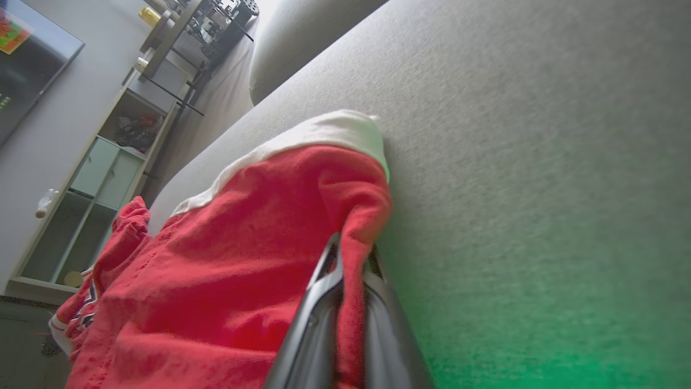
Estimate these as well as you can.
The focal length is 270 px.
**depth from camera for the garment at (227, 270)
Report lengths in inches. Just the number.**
4.4

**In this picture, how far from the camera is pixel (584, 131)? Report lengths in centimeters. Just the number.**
8.7

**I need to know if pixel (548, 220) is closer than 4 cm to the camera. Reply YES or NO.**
NO.

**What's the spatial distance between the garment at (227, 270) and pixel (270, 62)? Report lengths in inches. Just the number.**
18.3

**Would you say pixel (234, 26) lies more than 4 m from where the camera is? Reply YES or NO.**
NO.

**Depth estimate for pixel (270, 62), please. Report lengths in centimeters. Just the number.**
47.9

